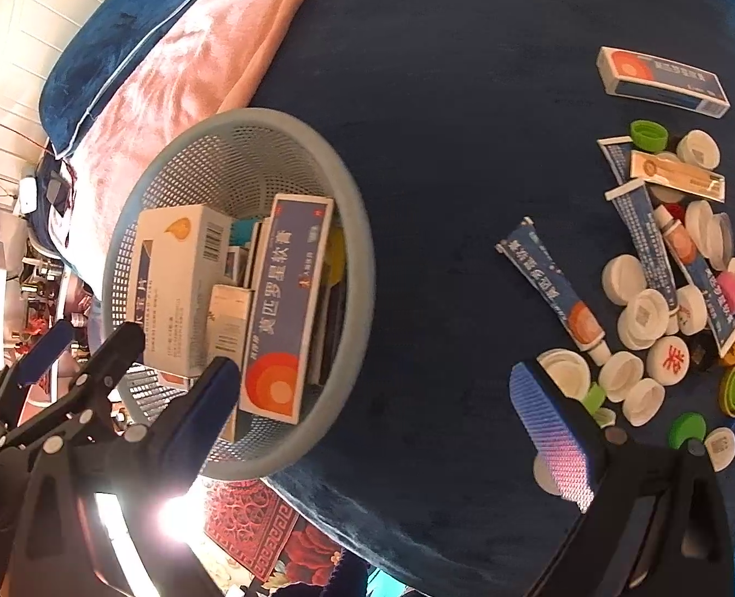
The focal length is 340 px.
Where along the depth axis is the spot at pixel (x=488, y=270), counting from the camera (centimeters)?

20.5

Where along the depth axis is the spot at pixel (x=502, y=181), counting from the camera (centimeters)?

20.6

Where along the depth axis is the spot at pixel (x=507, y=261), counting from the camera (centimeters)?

20.1

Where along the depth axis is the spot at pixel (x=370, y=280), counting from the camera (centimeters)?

15.9

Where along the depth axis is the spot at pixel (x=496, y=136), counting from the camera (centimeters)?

21.0

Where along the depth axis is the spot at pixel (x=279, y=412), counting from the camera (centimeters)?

17.4

